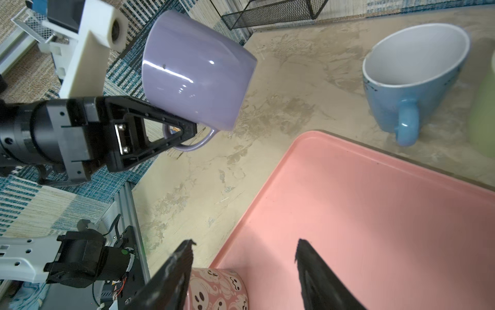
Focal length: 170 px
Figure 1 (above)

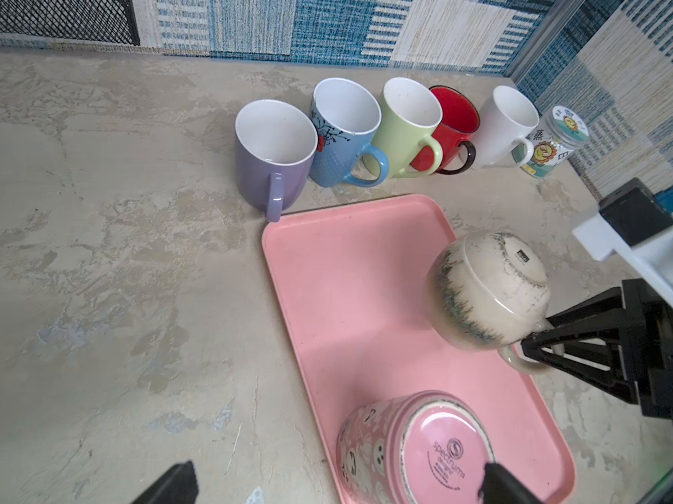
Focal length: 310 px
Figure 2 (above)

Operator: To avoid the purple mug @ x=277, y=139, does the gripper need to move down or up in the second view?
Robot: Down
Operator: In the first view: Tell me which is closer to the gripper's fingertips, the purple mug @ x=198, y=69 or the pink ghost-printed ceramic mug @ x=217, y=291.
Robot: The purple mug
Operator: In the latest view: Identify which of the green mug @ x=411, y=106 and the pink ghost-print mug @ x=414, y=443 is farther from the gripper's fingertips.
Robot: The green mug
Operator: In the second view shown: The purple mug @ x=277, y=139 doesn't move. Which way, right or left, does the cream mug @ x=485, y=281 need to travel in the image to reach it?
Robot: Left
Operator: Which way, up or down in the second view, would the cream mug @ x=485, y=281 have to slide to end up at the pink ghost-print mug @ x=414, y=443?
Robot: Down
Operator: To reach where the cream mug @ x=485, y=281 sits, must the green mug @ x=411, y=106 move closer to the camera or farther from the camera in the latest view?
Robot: Closer
